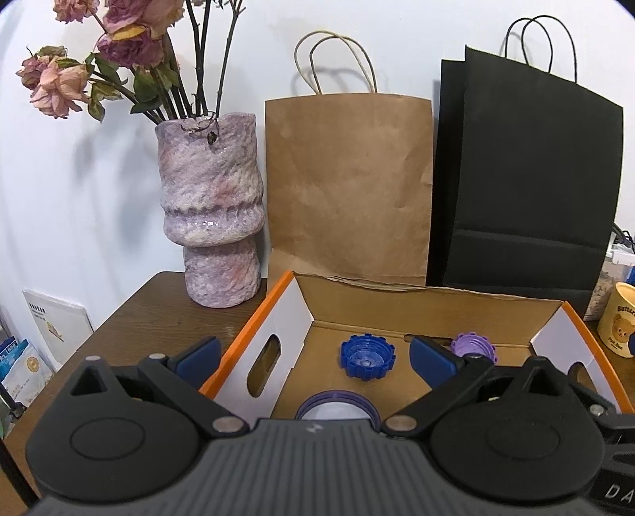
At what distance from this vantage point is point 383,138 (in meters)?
0.309

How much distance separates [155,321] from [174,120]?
25.1cm

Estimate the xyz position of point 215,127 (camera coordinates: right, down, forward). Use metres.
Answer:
(-0.105, -0.144, 0.273)

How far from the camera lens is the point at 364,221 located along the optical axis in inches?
13.49

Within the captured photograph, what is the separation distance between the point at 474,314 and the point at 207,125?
0.349 meters

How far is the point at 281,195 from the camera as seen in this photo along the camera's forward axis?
369 mm

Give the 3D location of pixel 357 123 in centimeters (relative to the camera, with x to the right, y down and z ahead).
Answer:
(4.8, -16.3, 31.0)

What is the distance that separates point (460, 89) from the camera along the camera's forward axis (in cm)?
24.5

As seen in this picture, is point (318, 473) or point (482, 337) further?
point (482, 337)

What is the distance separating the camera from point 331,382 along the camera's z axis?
26.9 cm

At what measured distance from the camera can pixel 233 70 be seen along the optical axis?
1.127ft

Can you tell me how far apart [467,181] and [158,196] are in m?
0.462

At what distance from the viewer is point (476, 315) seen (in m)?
0.292

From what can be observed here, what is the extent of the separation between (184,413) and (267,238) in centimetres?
36.8

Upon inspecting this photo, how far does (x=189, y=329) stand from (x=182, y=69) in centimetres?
38.4

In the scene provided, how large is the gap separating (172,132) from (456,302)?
1.169 feet

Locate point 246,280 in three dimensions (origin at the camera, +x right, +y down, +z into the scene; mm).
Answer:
(-92, 21, 385)

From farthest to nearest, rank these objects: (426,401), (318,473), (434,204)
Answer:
(434,204) > (426,401) > (318,473)

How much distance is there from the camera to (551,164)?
0.239 m

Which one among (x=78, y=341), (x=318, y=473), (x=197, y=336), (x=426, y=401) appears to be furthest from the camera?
(x=78, y=341)

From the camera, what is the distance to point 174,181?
29.5 cm

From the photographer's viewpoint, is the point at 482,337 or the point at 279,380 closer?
the point at 279,380

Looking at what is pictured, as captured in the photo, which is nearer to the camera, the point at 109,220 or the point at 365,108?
the point at 365,108
